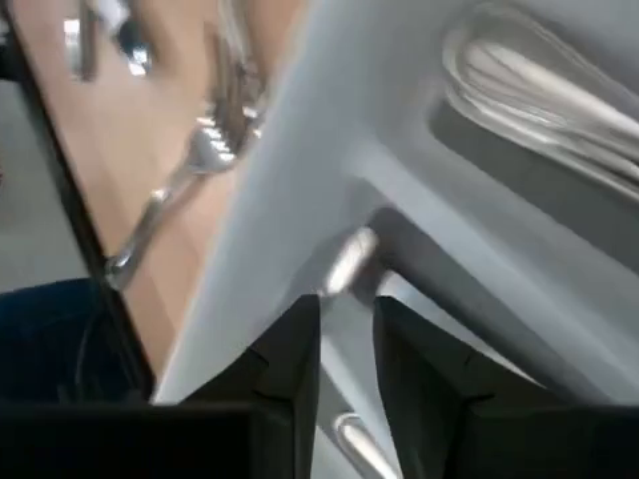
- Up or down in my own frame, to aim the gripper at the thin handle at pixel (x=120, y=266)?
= down
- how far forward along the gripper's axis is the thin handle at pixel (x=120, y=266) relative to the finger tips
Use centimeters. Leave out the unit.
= 14.8
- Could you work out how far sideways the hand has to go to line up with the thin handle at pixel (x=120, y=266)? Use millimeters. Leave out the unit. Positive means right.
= -128
